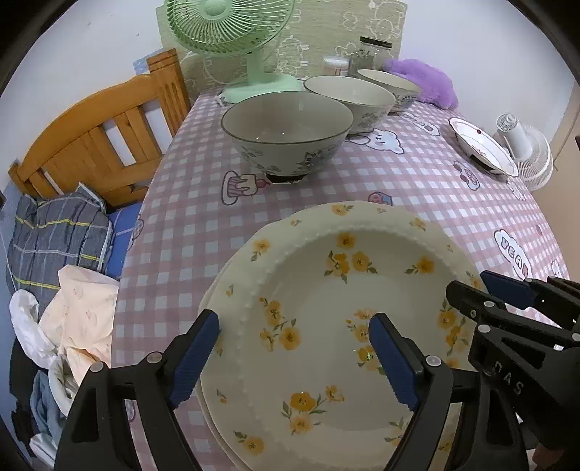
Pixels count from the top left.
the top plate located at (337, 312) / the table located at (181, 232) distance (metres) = 0.161
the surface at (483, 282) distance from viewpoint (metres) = 0.126
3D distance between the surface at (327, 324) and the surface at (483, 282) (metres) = 0.130
